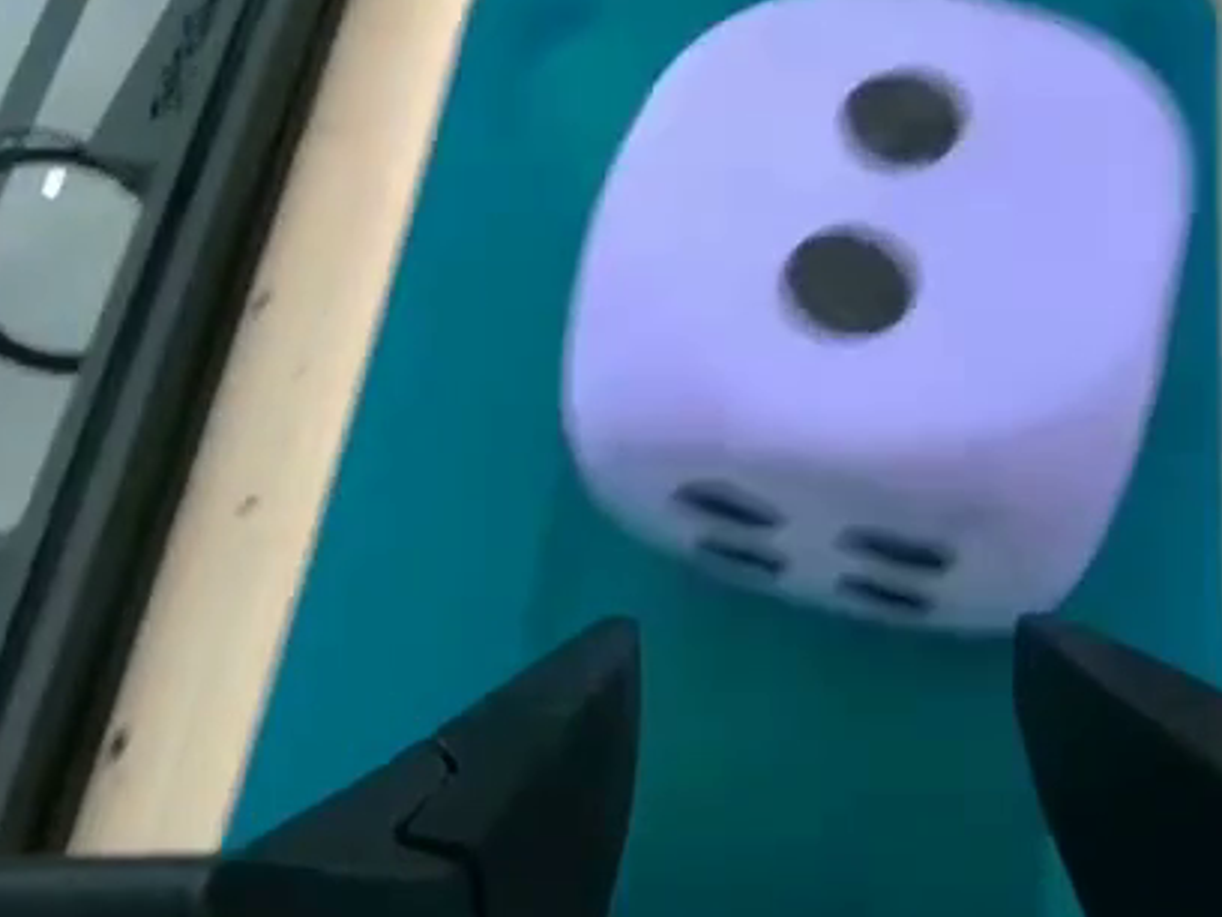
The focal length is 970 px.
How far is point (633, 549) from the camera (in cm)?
19.9
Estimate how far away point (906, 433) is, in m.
0.116
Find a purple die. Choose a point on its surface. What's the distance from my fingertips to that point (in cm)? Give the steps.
Where the fingertips would meet: pixel (822, 644), depth ~ 11.0 cm
Purple die: pixel (873, 310), depth ~ 12.1 cm
Forward = object depth - fingertip depth = 12.1 - 11.0 = 1.1 cm
Right of the fingertips ~ 0.7 cm
Down from the fingertips ~ -4.0 cm
Straight-line distance = sqrt(forward**2 + right**2 + down**2) = sqrt(1.1**2 + 0.7**2 + (-4.0)**2) = 4.2 cm
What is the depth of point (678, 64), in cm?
14.1
